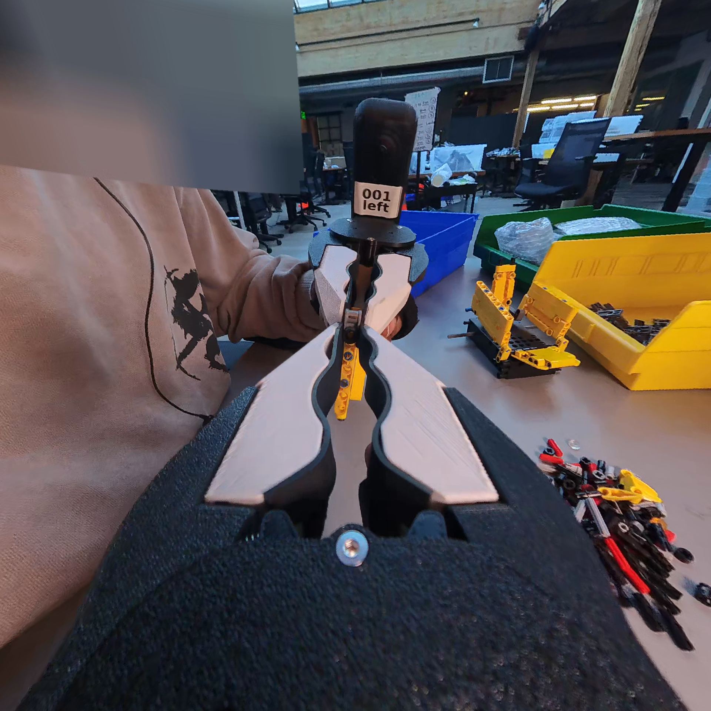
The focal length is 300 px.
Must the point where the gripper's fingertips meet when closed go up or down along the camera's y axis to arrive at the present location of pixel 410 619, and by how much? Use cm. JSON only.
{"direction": "down", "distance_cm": 5.3}

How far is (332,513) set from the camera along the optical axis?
214 mm

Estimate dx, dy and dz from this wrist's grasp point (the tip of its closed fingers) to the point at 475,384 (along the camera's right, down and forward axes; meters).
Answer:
(0.130, 0.046, 0.171)

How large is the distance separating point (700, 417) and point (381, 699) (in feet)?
1.26

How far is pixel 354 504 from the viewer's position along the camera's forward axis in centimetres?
21.9

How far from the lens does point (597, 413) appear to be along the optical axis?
11.01 inches

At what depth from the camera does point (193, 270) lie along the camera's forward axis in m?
0.32

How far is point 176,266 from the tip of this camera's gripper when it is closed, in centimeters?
24.2

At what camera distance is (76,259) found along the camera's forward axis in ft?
0.65

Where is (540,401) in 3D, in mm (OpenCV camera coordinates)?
(184, 46, 297)

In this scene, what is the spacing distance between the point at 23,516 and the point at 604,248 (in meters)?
0.61

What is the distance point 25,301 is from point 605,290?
0.61 metres

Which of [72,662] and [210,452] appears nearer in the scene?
[72,662]

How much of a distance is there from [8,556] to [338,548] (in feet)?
0.64

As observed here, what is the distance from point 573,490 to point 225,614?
247mm

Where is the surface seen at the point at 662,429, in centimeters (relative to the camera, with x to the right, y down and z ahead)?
(26.7, 6.4, 25.9)

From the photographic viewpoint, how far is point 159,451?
231 millimetres

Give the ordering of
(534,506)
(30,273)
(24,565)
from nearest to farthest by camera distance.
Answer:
(534,506)
(24,565)
(30,273)

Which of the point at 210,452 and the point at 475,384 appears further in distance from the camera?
the point at 475,384

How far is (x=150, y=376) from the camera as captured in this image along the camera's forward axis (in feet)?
0.79

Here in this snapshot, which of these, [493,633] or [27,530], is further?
[27,530]

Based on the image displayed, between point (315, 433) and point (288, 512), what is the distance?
1.9 centimetres

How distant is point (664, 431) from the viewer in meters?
0.26

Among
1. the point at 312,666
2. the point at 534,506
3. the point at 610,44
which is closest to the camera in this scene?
the point at 312,666

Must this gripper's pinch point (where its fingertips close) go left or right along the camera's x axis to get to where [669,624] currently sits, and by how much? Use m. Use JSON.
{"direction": "right", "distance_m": 0.159}

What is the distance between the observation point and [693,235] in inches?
15.64

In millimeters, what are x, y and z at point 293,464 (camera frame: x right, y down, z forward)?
(-15, 26, 70)
